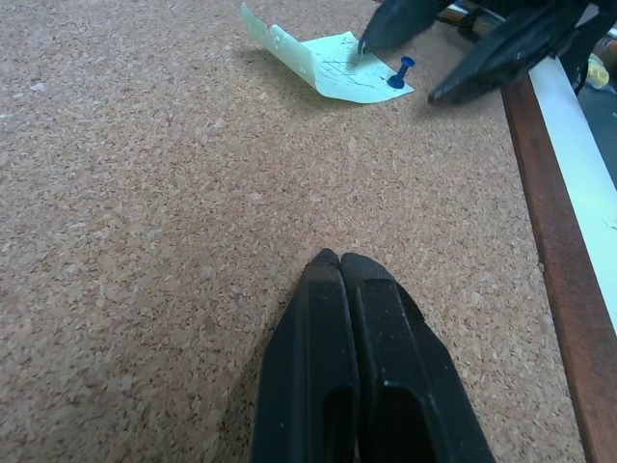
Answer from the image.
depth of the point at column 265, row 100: 146 mm
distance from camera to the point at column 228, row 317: 92 mm
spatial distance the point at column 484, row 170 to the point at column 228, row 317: 116 mm
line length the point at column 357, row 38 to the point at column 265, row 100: 81 mm
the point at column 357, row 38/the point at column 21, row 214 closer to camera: The point at column 21, row 214
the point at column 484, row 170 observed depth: 150 mm
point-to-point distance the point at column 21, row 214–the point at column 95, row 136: 34 mm
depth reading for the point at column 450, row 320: 105 mm
